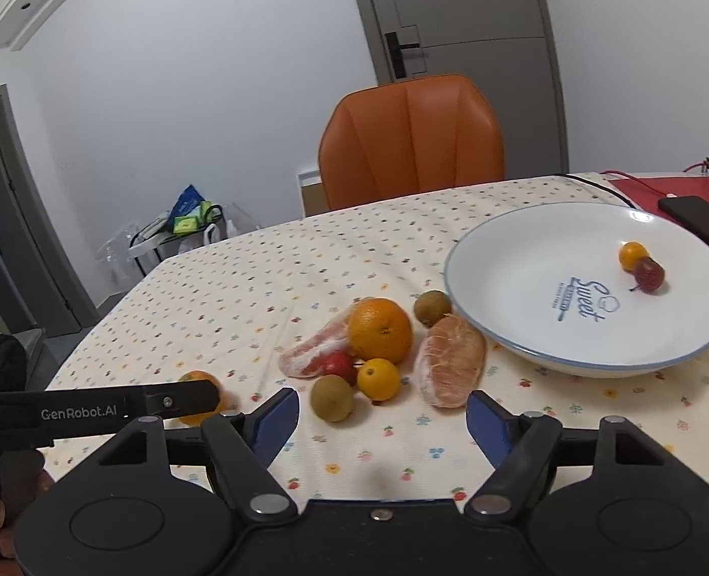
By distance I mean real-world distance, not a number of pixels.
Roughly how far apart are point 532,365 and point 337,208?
83.7cm

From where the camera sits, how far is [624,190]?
0.384 m

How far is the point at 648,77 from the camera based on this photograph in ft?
2.449

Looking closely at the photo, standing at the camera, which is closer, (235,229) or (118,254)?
(235,229)

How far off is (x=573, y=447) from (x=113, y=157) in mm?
2651

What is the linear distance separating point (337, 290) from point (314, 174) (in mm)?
1679

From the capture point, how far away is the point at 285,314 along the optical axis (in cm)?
33.6

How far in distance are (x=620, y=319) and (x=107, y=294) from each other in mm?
3204

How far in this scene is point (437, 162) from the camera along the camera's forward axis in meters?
0.941

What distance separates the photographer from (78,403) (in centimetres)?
11.9

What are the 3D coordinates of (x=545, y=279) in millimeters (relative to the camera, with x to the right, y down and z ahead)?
(149, -8, 268)

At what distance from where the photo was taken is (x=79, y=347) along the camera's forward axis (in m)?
0.419

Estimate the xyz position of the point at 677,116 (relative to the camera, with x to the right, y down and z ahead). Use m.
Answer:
(0.876, -0.495, 0.670)

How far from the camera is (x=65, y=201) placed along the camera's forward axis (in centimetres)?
216.5

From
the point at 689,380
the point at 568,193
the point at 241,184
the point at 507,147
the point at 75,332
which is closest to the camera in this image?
the point at 689,380

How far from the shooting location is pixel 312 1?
1443 millimetres

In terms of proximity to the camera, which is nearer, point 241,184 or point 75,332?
point 241,184

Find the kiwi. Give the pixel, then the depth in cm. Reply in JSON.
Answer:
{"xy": [332, 398], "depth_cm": 20.7}
